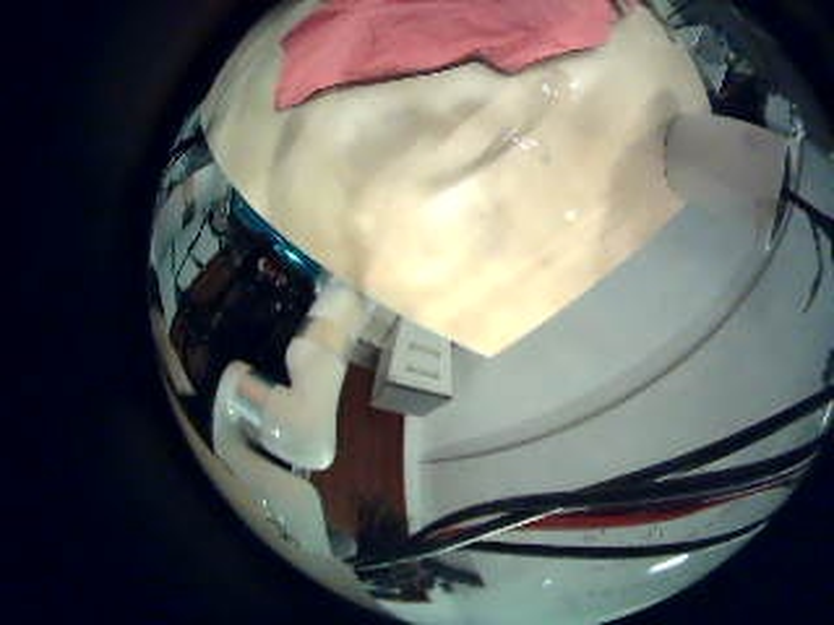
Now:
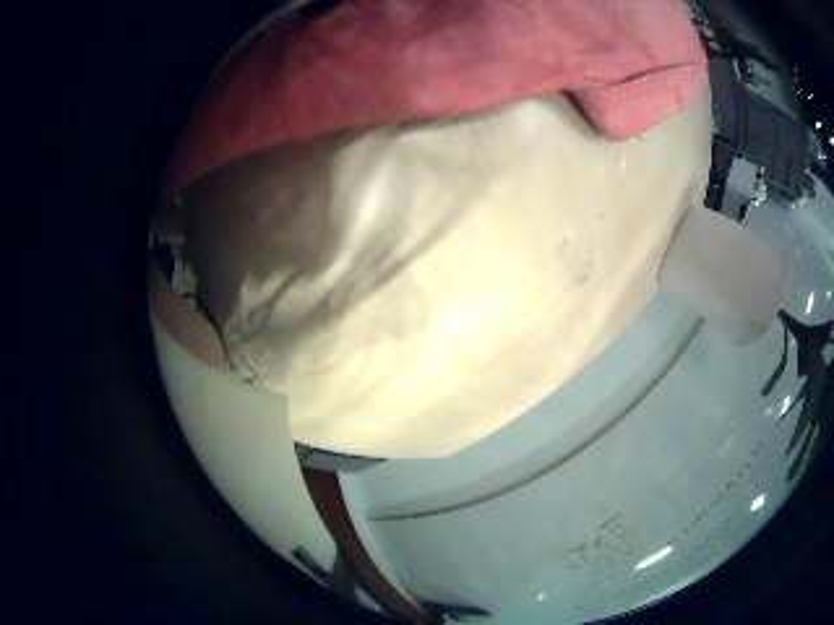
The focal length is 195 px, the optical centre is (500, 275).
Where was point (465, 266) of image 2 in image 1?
[463, 150]
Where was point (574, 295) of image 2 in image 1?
[545, 173]
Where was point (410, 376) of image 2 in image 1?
[446, 219]
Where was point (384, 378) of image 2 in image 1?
[433, 219]
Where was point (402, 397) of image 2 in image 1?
[443, 239]
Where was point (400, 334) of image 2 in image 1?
[439, 186]
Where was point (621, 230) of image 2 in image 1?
[569, 126]
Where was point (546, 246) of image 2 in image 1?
[504, 137]
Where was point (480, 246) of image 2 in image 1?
[468, 140]
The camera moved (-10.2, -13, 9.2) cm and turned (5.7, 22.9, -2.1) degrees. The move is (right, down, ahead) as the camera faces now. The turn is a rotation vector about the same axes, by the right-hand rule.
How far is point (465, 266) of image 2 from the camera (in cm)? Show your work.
Match in image 1: (463, 150)
Lens distortion: too large to triangulate
Estimated depth: about 9.8 cm
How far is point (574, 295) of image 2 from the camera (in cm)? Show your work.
Match in image 1: (545, 173)
Lens distortion: too large to triangulate
Estimated depth: about 16.7 cm
